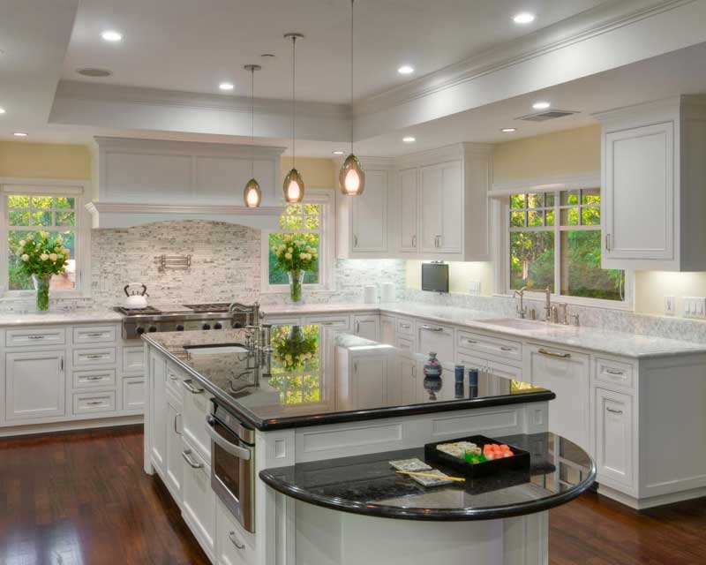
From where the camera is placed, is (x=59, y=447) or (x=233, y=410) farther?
(x=59, y=447)

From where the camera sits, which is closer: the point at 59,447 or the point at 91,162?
the point at 59,447

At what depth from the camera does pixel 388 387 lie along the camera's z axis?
10.1 feet

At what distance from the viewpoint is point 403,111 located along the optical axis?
18.3 feet

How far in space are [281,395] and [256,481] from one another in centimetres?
41

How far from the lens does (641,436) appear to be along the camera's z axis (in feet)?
13.6

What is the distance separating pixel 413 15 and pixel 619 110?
5.11ft

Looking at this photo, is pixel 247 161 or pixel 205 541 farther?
pixel 247 161

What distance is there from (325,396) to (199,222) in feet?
15.2

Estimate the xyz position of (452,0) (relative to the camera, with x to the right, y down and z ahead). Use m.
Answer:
(0.51, -1.44, 3.64)

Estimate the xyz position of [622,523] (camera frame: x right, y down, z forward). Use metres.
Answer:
(1.53, 1.37, 4.04)

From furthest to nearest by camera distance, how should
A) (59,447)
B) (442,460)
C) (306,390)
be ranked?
(59,447) → (306,390) → (442,460)

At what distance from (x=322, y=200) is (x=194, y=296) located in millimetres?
1730

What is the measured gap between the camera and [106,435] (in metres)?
6.01

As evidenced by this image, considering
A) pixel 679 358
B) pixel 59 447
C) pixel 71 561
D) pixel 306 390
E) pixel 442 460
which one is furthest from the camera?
pixel 59 447

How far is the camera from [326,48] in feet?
14.6

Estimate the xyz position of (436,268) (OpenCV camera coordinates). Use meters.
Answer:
(0.86, -0.14, 7.33)

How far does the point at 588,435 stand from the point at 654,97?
2113 millimetres

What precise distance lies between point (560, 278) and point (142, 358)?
3682 millimetres

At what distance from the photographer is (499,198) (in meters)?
6.46

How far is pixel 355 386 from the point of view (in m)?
3.09

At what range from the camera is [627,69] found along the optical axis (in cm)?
363

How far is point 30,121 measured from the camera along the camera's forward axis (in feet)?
17.8
